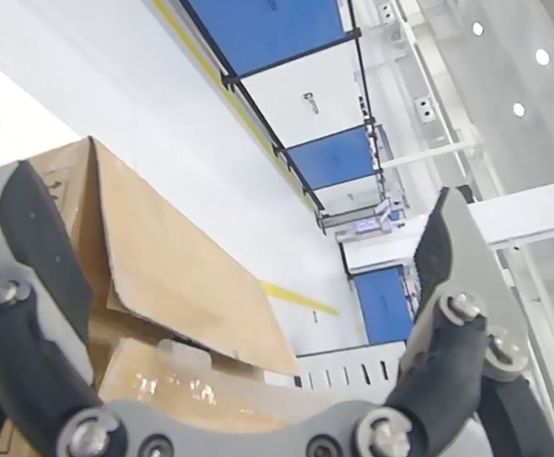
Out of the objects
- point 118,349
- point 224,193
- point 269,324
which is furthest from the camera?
point 224,193

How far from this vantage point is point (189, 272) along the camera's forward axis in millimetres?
295

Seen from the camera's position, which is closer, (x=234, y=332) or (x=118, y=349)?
(x=118, y=349)

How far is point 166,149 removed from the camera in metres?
1.952

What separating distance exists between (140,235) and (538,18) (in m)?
8.563

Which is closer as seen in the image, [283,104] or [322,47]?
[322,47]

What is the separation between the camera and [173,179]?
1.953 m

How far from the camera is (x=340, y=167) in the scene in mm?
4937

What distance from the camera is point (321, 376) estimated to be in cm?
319.8

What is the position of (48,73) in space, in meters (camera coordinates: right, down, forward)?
(-0.763, -0.511, 1.214)

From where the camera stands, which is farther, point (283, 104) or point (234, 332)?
point (283, 104)

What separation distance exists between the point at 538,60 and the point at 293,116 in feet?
18.117

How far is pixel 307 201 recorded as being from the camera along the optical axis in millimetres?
5665

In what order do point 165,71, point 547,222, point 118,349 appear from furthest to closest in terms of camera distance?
point 547,222 → point 165,71 → point 118,349

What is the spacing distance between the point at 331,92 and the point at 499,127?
16.654 ft

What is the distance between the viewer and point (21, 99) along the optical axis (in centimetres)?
38.5

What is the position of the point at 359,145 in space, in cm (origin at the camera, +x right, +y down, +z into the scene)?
(92.4, -93.4, 450.3)

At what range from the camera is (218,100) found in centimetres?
297.1

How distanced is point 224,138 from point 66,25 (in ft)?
5.161

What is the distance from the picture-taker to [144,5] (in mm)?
2046

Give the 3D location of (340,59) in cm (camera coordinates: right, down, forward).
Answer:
(51.7, -136.3, 314.3)

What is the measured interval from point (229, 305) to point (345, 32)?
300.3 centimetres

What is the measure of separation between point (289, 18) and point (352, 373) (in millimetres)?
2601
